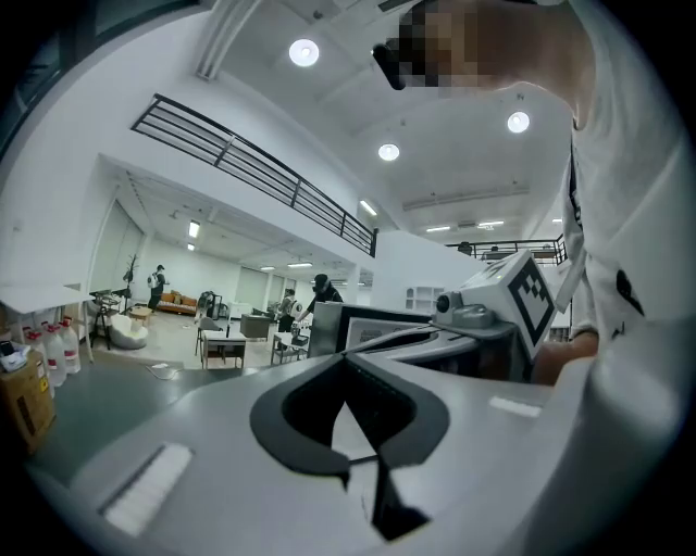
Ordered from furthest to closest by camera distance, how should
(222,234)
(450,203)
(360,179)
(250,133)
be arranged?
1. (450,203)
2. (360,179)
3. (222,234)
4. (250,133)

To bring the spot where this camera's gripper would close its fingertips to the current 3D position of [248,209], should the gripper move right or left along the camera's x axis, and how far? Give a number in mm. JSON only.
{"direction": "left", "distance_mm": 1469}

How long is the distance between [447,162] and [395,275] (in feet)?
13.110

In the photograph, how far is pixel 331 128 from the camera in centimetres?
352.2

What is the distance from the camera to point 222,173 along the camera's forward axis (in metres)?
1.864

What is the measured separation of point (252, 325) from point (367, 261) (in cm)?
393.4

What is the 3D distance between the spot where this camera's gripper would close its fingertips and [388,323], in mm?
323

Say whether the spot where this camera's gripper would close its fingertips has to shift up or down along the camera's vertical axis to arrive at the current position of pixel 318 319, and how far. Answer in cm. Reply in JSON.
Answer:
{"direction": "down", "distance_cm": 10.2}

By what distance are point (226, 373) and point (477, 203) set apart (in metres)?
8.908

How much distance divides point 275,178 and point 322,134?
206.5 centimetres

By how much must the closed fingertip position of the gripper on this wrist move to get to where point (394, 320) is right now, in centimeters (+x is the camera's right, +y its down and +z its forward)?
(12.5, 6.8, 30.1)

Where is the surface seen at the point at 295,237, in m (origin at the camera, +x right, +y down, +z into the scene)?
(-0.914, -0.716, 3.014)

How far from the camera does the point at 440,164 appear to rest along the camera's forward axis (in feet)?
13.705

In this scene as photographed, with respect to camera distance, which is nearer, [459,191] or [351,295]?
[351,295]

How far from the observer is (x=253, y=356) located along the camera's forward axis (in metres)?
3.168

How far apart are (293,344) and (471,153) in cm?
640.0

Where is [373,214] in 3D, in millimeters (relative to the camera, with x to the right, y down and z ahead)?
(1256, -2516, 6530)

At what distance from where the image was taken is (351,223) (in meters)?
4.702

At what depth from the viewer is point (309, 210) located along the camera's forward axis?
3344 mm

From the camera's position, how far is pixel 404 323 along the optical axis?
16.53 inches

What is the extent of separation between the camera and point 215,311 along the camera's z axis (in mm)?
5669

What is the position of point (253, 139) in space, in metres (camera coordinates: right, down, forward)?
(-1.666, -2.534, 2.318)

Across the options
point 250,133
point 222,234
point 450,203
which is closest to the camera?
point 250,133

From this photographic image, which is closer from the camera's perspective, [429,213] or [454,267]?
[454,267]

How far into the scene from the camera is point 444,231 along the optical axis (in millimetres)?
7279

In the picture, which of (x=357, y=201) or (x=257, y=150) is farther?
(x=357, y=201)

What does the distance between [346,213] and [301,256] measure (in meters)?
1.796
